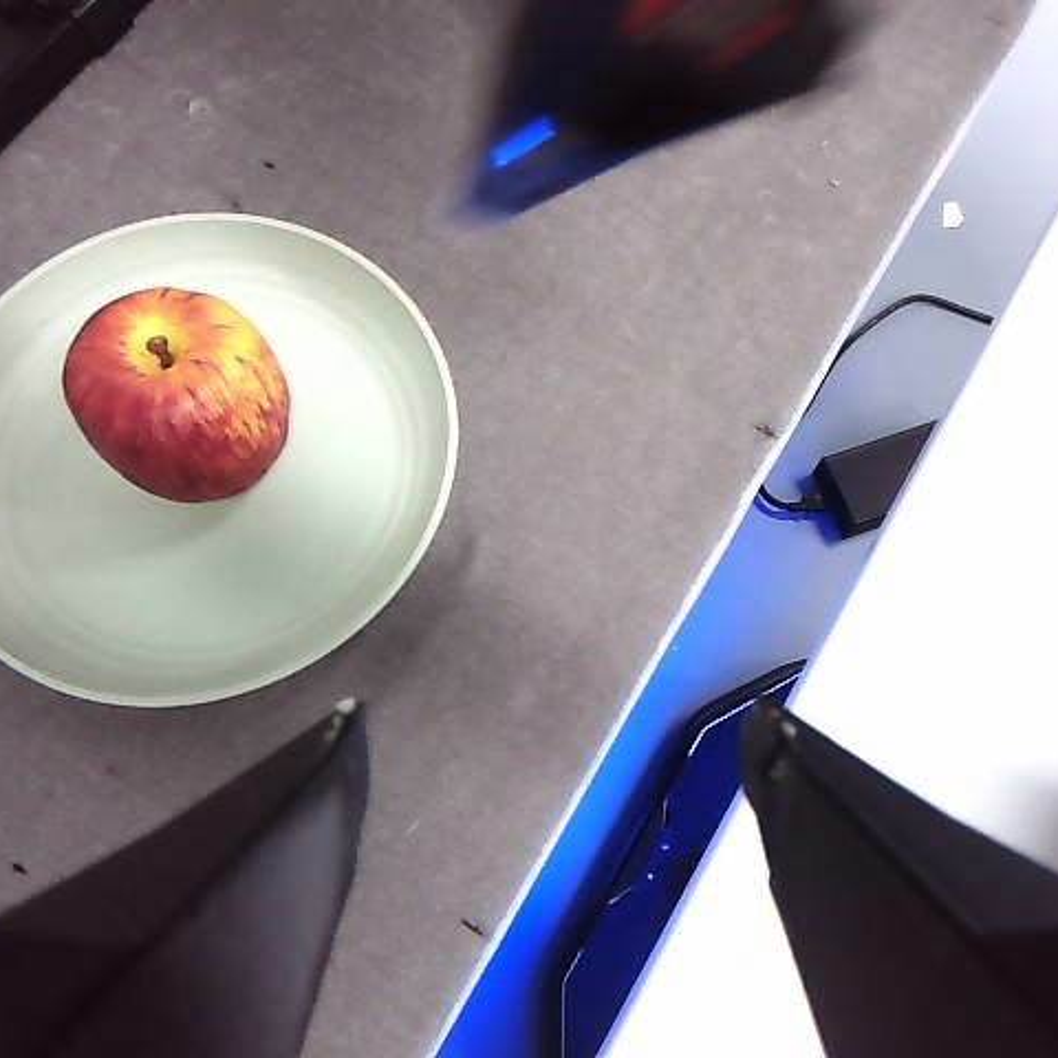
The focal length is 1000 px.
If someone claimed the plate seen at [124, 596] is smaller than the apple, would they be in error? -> yes
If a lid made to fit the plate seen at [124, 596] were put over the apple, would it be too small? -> no
